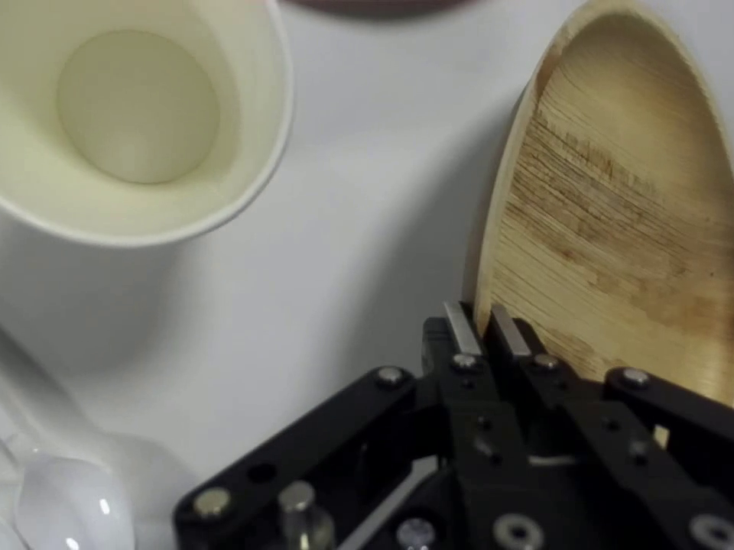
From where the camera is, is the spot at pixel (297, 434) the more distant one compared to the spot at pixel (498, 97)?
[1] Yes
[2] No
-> 2
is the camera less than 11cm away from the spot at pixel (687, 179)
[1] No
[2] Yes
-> 1
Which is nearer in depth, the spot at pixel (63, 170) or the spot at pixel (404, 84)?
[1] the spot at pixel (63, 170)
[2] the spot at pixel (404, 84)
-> 1
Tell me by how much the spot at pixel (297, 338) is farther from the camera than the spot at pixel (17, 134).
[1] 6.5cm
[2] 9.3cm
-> 2
